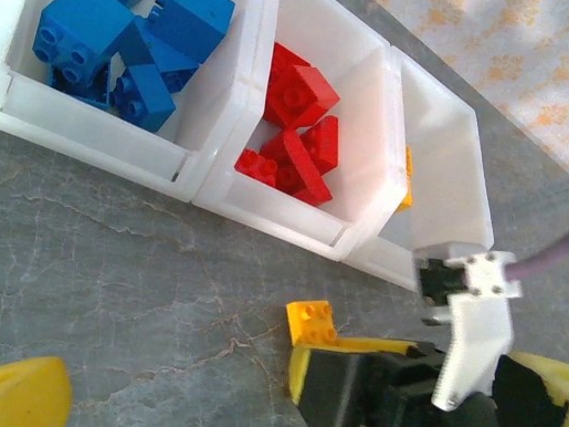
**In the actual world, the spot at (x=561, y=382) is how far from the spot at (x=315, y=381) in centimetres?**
~18.0 cm

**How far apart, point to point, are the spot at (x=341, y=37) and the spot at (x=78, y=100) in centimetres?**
~20.9 cm

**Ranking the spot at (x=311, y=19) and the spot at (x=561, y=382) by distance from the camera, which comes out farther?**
The spot at (x=311, y=19)

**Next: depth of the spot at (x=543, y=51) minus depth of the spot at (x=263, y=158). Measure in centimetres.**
~31.5 cm

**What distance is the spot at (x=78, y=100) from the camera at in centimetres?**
~23.5 cm

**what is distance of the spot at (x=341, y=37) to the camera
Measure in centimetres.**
~34.7 cm

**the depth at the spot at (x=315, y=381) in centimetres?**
~24.1 cm

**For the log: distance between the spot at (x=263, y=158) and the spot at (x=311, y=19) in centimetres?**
~11.8 cm

